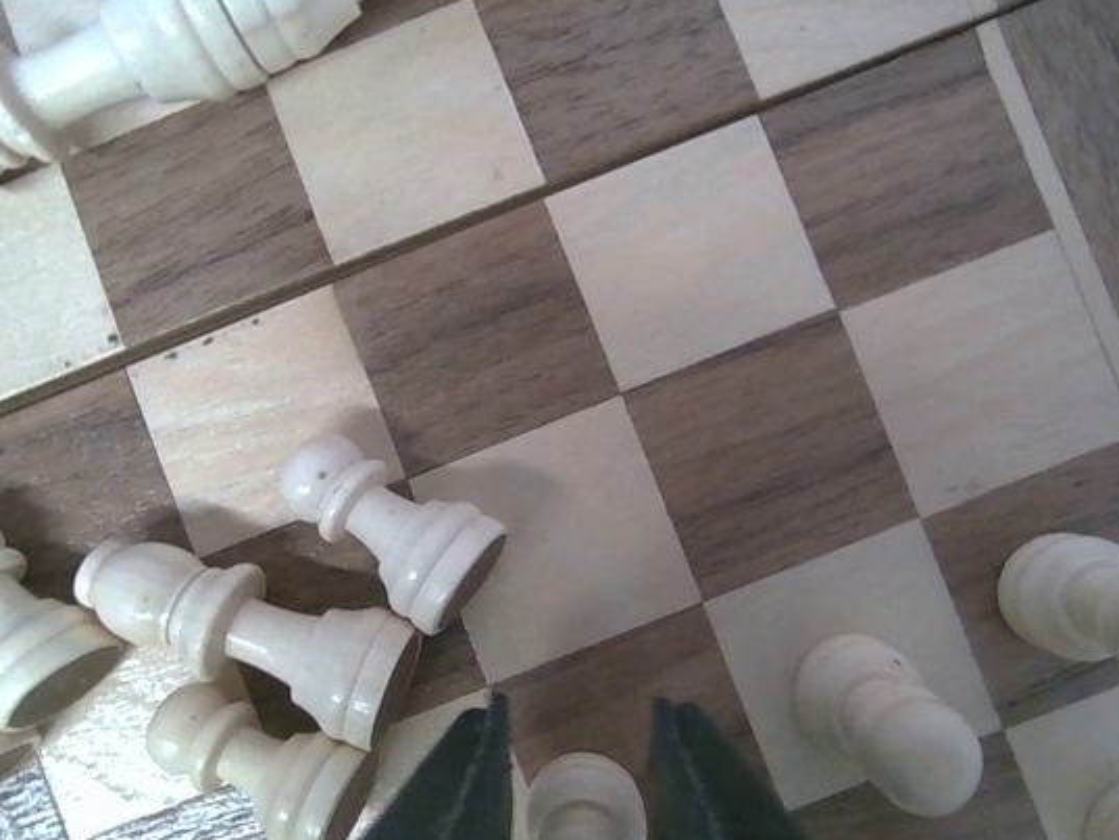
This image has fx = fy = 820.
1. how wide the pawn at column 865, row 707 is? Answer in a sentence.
The real width of the pawn at column 865, row 707 is roughly 11 mm.
